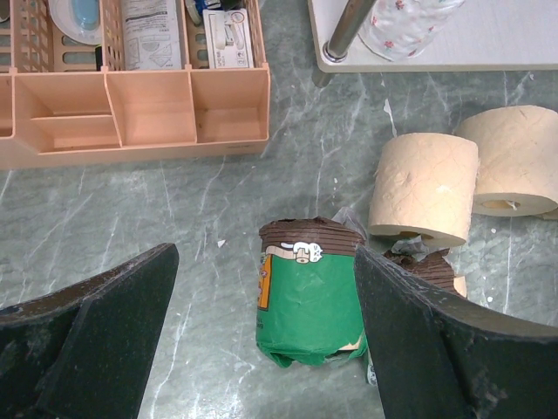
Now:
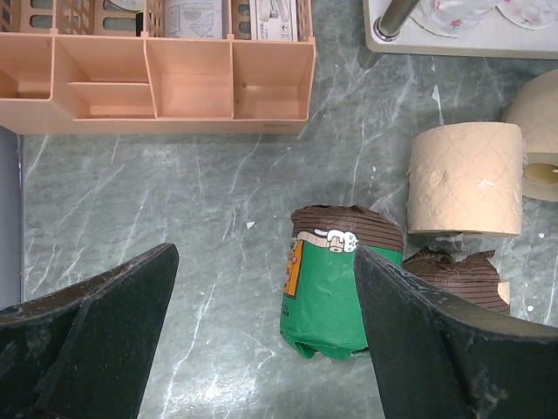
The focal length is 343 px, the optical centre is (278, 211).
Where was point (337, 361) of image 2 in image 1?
[314, 368]
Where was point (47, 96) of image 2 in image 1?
[9, 133]
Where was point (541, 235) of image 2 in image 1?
[493, 230]
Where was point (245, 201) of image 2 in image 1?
[214, 220]
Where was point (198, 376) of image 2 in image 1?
[180, 397]
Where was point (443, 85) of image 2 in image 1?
[393, 99]
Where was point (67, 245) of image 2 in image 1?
[38, 279]
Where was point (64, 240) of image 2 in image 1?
[34, 274]
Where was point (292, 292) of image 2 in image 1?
[265, 305]
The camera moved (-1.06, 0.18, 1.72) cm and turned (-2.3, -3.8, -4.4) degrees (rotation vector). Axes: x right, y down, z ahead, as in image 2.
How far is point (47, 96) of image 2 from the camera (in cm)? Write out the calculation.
Match in image 1: (9, 133)
Lens distortion: small
With the camera's turn undone = (9, 133) rotated by (2.3, 3.8, 4.4) degrees = (48, 104)
Parallax in y = 104 − 96 = 8 px, too small to triangulate
Estimated depth ≈ 38.2 cm
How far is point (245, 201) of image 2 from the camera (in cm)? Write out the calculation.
Match in image 1: (214, 220)
Lens distortion: small
With the camera's turn undone = (214, 220) rotated by (2.3, 3.8, 4.4) degrees = (237, 202)
Parallax in x = 237 − 245 = -8 px, too small to triangulate
Estimated depth ≈ 40.1 cm
